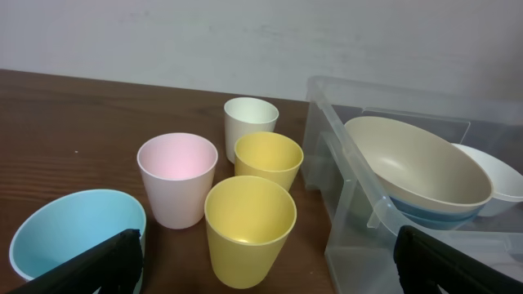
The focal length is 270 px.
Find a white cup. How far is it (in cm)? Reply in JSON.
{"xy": [251, 113], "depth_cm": 39.0}
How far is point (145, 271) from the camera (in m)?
0.24
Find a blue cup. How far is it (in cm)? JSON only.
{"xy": [87, 216], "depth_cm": 20.8}
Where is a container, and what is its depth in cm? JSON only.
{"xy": [478, 123], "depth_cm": 42.3}
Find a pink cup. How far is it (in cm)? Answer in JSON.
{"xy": [178, 154], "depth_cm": 29.4}
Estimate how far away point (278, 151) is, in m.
0.32
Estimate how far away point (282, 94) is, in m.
0.61
